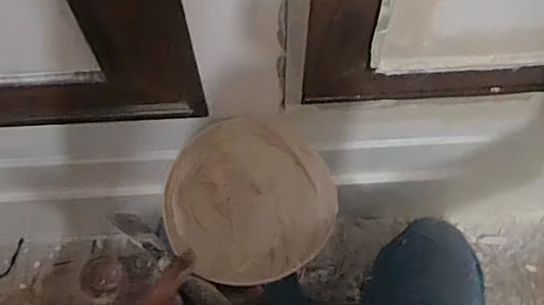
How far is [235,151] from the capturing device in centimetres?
69.1

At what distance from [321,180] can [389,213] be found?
0.379 m

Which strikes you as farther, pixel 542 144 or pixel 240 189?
pixel 542 144

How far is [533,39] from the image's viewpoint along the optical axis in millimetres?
573

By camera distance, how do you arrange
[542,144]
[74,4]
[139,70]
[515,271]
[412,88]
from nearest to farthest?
[74,4], [139,70], [412,88], [542,144], [515,271]

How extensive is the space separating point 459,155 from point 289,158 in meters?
0.282

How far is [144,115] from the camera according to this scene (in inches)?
25.68

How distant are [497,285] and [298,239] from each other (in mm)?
517

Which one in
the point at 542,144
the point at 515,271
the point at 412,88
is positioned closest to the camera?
the point at 412,88

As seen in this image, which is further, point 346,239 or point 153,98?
point 346,239

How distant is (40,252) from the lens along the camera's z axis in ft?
3.382

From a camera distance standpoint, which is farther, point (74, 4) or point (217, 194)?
point (217, 194)

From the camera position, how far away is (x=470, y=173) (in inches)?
33.24

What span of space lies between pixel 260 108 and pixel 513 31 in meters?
0.296

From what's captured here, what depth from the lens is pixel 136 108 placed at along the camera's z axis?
0.648 metres

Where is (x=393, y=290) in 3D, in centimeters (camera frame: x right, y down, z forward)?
(16.0, 18.1, 71.2)

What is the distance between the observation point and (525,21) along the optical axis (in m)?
0.551

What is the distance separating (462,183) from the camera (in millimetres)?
862

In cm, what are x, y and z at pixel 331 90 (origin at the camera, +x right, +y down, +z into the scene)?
(7.1, -7.4, 64.4)

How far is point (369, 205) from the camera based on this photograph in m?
1.020

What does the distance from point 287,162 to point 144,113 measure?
0.188m

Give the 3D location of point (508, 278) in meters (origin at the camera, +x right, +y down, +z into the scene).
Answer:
(0.433, 0.231, 0.990)

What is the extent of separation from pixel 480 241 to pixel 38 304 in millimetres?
827
